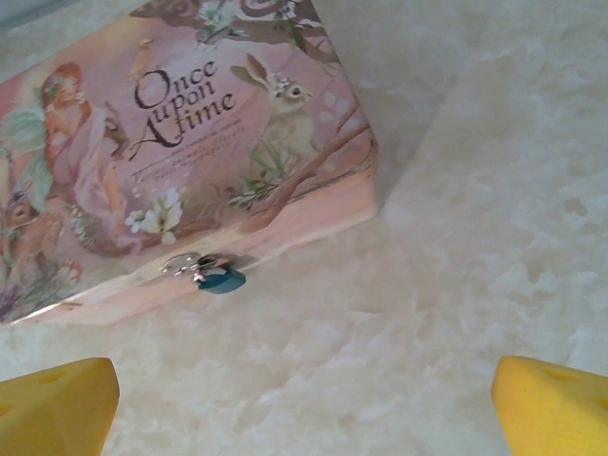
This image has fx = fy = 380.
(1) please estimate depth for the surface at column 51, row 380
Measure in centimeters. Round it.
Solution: The depth is 8 centimeters.
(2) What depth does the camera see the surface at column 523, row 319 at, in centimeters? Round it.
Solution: About 23 centimeters.
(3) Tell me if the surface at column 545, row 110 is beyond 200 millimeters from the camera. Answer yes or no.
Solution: yes
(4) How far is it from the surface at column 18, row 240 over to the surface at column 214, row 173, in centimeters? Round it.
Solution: Around 13 centimeters.
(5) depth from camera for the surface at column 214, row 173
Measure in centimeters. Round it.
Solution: 21 centimeters or so.
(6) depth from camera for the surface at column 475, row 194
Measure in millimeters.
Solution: The camera is 255 millimeters from the surface at column 475, row 194.
